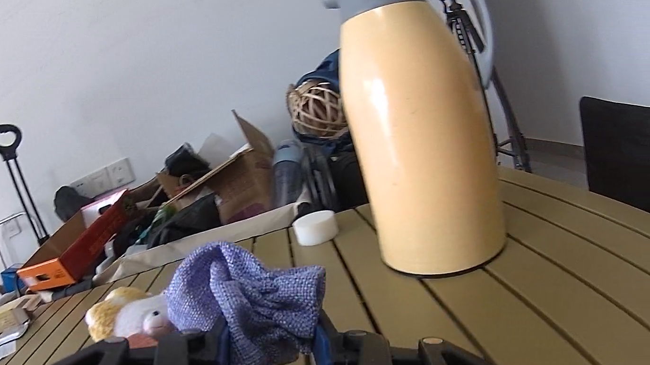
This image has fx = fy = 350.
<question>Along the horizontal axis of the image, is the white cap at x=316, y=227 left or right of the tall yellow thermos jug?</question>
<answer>left</answer>
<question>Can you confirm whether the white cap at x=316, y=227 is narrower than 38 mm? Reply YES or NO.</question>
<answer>NO</answer>
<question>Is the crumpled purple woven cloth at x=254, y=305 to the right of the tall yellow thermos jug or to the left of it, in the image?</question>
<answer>left</answer>
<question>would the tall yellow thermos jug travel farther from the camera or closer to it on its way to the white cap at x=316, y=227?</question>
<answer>farther</answer>
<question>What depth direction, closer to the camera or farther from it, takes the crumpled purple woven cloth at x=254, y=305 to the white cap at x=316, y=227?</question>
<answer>farther</answer>
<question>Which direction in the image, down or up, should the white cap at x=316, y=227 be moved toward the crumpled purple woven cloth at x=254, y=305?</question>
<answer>down</answer>
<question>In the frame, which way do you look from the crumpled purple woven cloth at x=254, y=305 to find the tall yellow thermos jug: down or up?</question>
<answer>up</answer>
